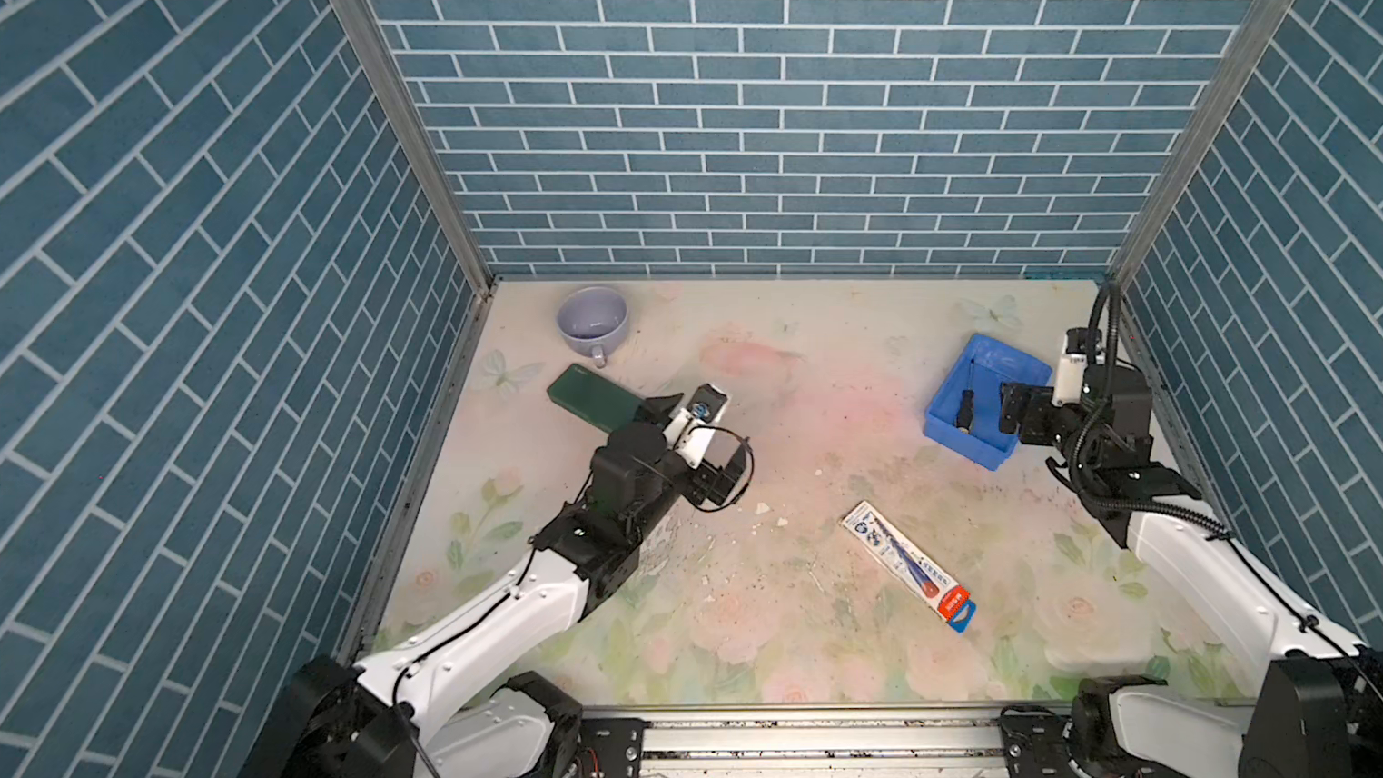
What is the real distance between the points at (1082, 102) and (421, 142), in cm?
100.0
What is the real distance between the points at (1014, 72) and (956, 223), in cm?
28.1
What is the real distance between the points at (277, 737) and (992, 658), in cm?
72.4
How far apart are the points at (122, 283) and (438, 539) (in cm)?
48.8
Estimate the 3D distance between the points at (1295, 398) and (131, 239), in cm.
126.3
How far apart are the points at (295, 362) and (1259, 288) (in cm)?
123.7
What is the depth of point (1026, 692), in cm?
80.7
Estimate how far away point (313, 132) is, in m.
0.819
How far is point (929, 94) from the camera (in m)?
0.983
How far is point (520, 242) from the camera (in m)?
1.211
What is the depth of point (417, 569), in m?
0.899
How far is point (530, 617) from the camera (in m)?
0.532
